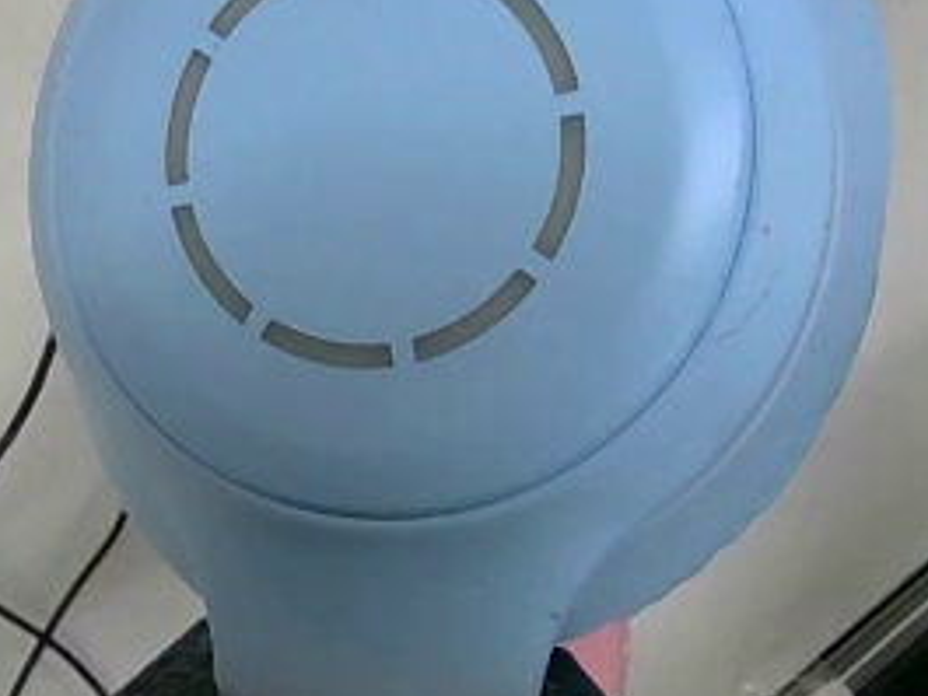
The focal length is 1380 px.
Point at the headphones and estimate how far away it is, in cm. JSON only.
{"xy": [464, 124], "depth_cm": 10.4}
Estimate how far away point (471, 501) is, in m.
0.107
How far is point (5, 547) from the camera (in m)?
0.394
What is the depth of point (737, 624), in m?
0.533
